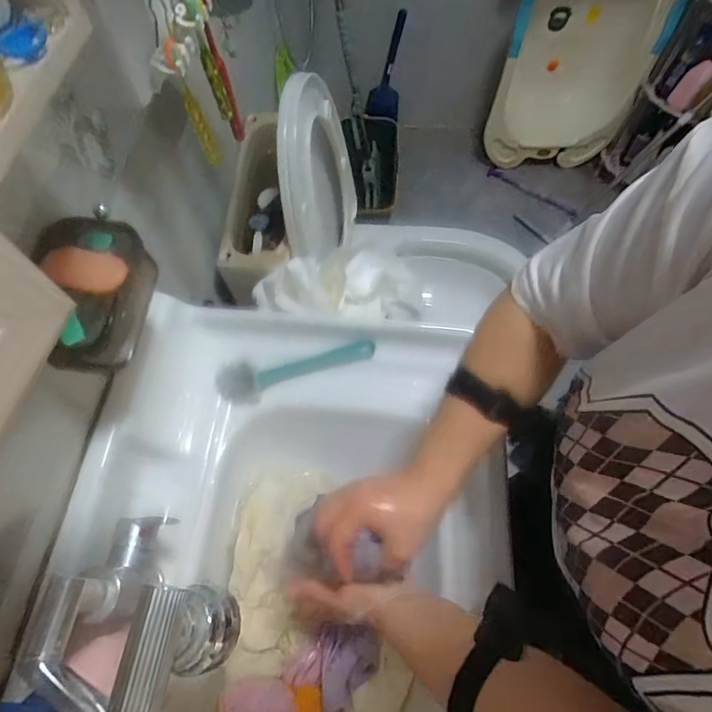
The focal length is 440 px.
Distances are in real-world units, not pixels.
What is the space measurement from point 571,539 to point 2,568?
0.470m

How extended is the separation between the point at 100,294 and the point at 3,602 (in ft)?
0.931

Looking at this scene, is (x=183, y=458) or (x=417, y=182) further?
(x=417, y=182)

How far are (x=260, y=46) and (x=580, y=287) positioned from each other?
1.212 meters

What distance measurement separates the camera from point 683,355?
0.799ft

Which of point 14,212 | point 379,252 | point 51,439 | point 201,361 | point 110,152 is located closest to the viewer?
point 14,212

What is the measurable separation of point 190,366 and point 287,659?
37.7cm

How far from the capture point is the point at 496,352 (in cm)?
39.0

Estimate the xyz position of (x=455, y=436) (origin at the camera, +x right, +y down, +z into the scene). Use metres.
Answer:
(0.089, 0.073, 0.398)

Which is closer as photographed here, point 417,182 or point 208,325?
point 208,325

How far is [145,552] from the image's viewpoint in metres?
0.454

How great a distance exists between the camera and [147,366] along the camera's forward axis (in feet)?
1.829

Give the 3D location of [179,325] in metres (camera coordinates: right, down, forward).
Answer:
(-0.234, -0.040, 0.583)

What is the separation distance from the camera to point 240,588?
0.541 m

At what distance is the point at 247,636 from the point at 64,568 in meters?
0.218

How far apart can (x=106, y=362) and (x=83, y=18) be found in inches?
10.11

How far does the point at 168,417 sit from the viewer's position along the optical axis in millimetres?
566

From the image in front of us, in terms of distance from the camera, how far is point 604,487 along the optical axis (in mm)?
295

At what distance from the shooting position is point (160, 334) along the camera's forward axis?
56.9 centimetres

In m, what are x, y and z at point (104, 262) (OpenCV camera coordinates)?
(-0.227, -0.084, 0.398)

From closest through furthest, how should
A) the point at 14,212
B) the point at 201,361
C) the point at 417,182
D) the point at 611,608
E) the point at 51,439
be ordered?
the point at 611,608 → the point at 14,212 → the point at 51,439 → the point at 201,361 → the point at 417,182

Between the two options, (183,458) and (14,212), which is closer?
(14,212)

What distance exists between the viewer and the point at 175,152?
2.072 feet
